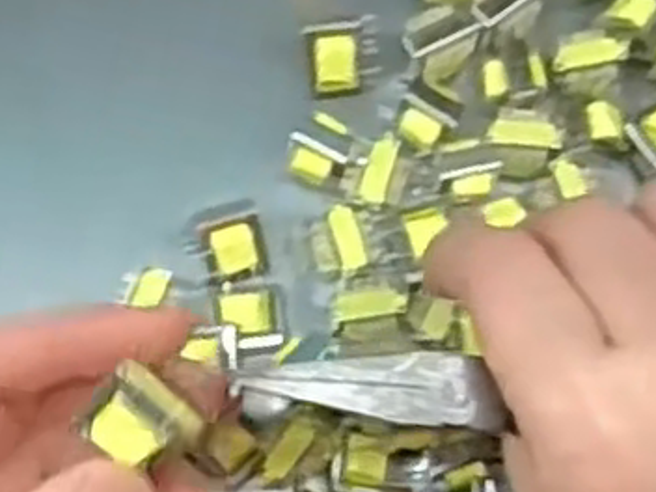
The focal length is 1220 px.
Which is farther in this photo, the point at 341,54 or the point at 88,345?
the point at 341,54

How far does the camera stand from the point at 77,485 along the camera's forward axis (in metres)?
0.218

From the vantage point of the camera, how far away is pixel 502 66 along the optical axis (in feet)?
1.061

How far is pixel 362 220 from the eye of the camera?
12.33 inches

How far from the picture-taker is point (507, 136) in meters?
0.321

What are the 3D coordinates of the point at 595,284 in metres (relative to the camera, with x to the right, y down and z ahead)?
(0.050, 0.007, 0.230)

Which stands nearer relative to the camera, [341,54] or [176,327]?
[176,327]

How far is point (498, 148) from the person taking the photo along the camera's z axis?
12.61 inches

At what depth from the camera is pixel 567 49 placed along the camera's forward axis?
0.326 meters

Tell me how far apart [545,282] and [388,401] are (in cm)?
3.7

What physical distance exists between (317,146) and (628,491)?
133 millimetres

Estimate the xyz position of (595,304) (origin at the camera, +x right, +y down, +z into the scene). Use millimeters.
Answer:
(49, 11, 227)

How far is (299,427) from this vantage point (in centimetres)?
29.1

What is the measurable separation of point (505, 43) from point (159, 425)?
153mm

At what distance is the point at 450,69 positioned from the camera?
32.9 centimetres

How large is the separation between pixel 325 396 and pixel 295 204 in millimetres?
111

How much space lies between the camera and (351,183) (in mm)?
316

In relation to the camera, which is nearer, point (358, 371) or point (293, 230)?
point (358, 371)

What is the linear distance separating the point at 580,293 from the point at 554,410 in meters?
0.024

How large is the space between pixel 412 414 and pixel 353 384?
0.50 inches

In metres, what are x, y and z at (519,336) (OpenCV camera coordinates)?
(0.035, 0.016, 0.225)
